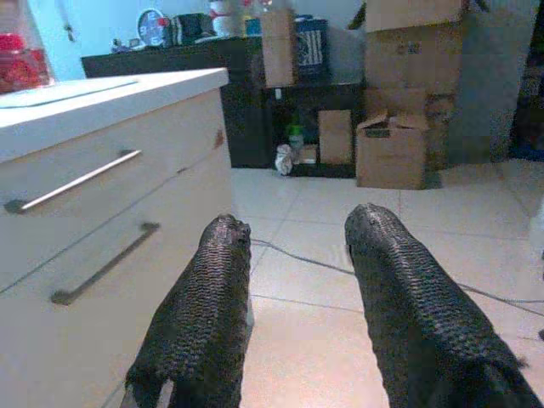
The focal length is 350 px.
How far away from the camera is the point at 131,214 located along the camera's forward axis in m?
0.545

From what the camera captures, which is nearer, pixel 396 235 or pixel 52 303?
pixel 396 235

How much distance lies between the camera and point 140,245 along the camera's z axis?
22.64 inches

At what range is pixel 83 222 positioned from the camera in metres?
0.460

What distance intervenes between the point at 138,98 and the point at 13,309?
34.3cm

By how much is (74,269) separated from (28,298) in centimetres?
6.2

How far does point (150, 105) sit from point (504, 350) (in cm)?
60.0

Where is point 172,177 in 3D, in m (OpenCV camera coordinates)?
(-0.187, -0.048, 0.640)

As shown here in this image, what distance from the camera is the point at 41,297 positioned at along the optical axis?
1.362 ft

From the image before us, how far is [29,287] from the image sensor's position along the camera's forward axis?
40.1 centimetres

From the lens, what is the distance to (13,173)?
0.371 m

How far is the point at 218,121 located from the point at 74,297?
1.559ft

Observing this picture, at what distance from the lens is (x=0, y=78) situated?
2.619 ft

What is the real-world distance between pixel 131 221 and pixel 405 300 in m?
0.542

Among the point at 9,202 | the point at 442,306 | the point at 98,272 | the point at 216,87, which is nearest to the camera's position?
the point at 442,306

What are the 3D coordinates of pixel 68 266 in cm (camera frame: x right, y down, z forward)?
(-26.6, 8.2, 44.4)

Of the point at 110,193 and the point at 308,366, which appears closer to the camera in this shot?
the point at 110,193

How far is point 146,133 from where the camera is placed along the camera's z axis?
569 mm

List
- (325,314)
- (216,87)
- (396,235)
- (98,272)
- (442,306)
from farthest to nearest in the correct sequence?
(325,314) → (216,87) → (98,272) → (396,235) → (442,306)

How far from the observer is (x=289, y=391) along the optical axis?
2.869 ft

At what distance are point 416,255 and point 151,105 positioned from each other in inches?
23.00

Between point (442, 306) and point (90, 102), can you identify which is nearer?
point (442, 306)

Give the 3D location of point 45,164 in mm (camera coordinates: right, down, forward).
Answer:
(-271, -46, 406)
